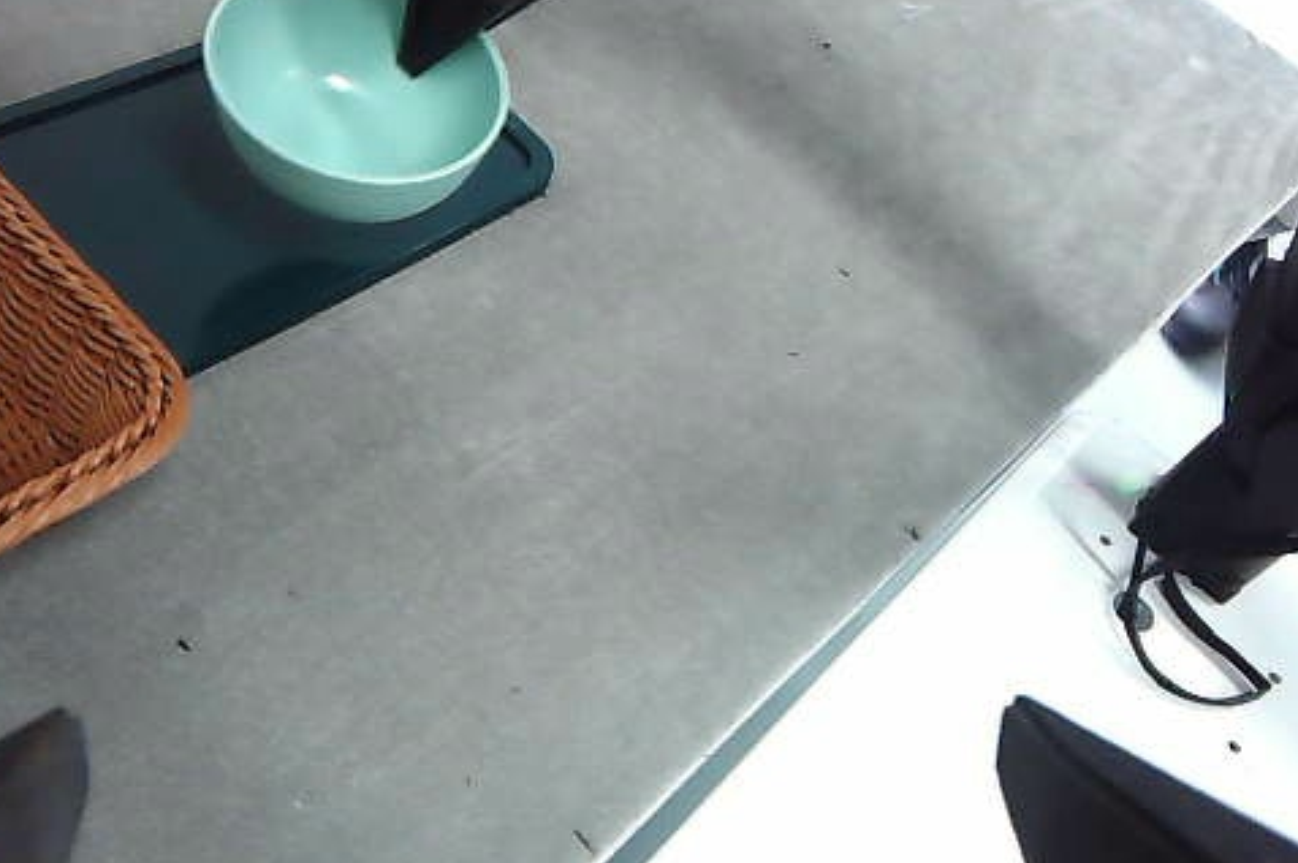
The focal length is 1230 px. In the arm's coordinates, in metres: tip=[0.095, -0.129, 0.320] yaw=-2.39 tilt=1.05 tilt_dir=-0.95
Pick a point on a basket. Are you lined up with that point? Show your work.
Basket: pixel (36, 305)
Where the gripper would land if lowered straight down: below the picture
Error right in the picture ≈ -0.139 m
Error up in the picture ≈ 0.270 m
Picture right, in the arm's axes = (cos(yaw), sin(yaw)) = (cos(-2.39), sin(-2.39)) = (-0.731, -0.683)
Picture up, in the arm's axes = (-sin(yaw), cos(yaw)) = (0.683, -0.731)
Move = error right × picture right + error up × picture up = -0.139 × (-0.731, -0.683) + 0.270 × (0.683, -0.731) = (0.286, -0.102) m
Target = tip + move = (0.095, -0.129) + (0.286, -0.102) = (0.381, -0.231) m
Length of the move = √(0.286² + (-0.102)²) = 0.304 m
Lined up (within 0.02 m)? 0.304 ≥ 0.02, so no
